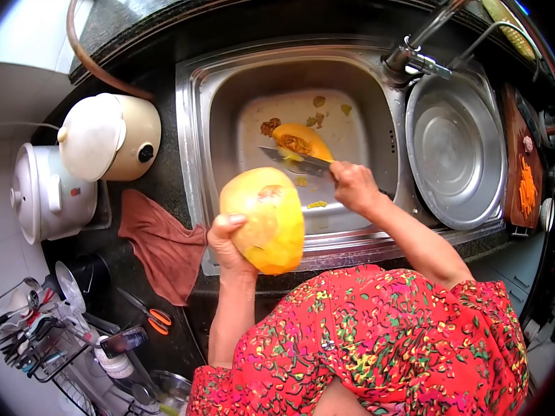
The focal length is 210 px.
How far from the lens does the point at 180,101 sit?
0.35 meters

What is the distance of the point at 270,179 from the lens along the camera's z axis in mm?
255

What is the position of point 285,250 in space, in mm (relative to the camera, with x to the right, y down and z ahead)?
(10, 49, 247)

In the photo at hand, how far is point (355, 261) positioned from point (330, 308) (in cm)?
19.1

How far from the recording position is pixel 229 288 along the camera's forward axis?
26.6 centimetres

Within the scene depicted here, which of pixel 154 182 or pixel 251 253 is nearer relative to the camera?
pixel 251 253

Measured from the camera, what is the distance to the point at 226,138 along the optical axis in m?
0.48

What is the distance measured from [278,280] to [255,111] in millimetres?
405

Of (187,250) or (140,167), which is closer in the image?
(140,167)

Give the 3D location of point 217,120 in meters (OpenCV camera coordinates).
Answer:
(-0.123, -0.184, 0.407)

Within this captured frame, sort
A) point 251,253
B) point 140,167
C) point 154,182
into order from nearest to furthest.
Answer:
1. point 251,253
2. point 140,167
3. point 154,182

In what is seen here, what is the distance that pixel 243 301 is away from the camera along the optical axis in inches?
10.84

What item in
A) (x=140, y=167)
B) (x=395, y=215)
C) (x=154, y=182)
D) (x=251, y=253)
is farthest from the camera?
(x=154, y=182)

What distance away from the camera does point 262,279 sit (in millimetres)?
387

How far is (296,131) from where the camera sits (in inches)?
18.84

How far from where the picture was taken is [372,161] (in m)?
0.49

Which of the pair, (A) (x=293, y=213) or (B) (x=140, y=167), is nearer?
(A) (x=293, y=213)

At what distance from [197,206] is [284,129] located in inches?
10.20

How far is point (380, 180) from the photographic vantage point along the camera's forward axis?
0.49 m

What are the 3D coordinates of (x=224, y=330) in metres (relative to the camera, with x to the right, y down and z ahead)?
(-0.077, 0.184, 0.273)

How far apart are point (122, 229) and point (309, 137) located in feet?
1.61

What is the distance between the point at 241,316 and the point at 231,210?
15.8 cm

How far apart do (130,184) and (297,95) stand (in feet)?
1.51
